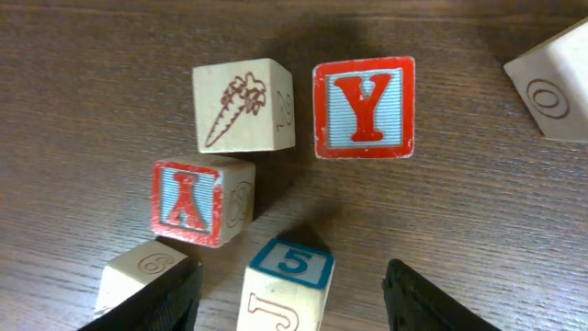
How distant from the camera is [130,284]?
12.9cm

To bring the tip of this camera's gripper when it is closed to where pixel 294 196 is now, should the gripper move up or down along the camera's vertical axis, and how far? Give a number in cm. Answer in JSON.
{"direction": "up", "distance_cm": 2.0}

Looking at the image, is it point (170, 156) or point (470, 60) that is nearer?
point (470, 60)

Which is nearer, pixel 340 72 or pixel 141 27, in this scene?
pixel 340 72

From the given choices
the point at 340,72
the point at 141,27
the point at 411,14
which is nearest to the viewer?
the point at 340,72

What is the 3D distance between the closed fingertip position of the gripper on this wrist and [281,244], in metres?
0.042

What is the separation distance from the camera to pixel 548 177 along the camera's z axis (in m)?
0.112

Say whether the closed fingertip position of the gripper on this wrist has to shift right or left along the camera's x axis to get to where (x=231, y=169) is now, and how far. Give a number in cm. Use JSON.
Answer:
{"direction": "left", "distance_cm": 2.4}

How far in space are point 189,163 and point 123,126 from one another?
0.230 feet

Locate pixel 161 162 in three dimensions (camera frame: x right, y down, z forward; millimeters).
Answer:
(-52, -1, 119)

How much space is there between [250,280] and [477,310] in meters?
0.095

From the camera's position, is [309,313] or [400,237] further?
[400,237]

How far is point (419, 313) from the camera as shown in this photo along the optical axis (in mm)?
70

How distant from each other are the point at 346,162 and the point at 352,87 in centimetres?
4.3

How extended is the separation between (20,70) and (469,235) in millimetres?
257

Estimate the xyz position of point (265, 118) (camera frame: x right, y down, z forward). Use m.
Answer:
(-0.009, -0.016, 0.106)

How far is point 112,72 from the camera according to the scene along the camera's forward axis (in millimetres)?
160

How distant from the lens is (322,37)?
129 mm

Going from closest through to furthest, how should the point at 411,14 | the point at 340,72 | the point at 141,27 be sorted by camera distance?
the point at 340,72
the point at 411,14
the point at 141,27

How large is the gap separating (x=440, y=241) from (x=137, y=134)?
0.157 metres

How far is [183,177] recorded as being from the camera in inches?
4.58

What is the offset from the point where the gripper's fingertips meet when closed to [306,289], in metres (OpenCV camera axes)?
(0.006, 0.010, 0.012)

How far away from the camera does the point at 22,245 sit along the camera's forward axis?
19.1cm

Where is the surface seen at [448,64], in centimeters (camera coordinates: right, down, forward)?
(6.2, -3.9, 11.7)

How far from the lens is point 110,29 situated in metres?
0.158

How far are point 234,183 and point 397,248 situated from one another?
75 millimetres

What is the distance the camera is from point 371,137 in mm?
96
